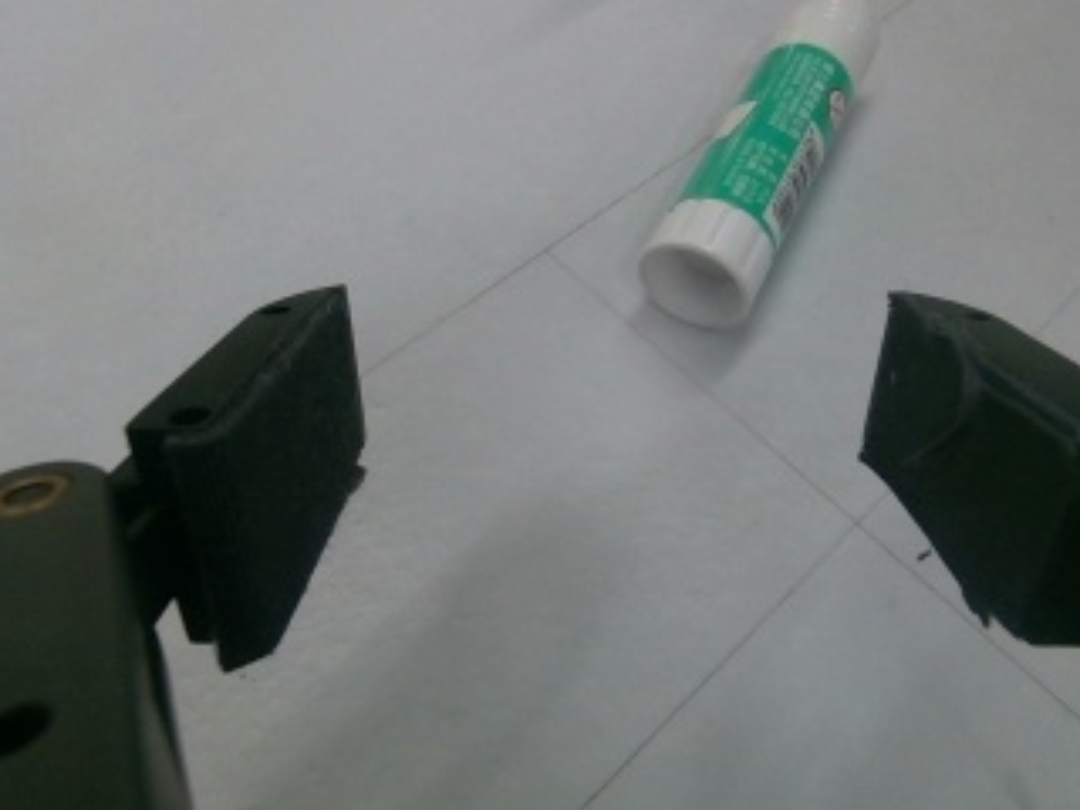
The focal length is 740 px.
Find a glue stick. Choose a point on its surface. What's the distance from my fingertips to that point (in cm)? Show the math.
Where the fingertips would meet: pixel (599, 373), depth ≈ 10.8 cm
Glue stick: pixel (707, 254), depth ≈ 14.5 cm
Forward = object depth - fingertip depth = 14.5 - 10.8 = 3.7 cm
Right of the fingertips ≈ 2.3 cm
Down from the fingertips ≈ -2.5 cm
Total distance = sqrt(forward^2 + right^2 + down^2) = sqrt(3.7^2 + 2.3^2 + (-2.5)^2) = 5.0 cm
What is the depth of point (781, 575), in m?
0.137
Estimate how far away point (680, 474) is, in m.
0.148
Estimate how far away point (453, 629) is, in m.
0.133
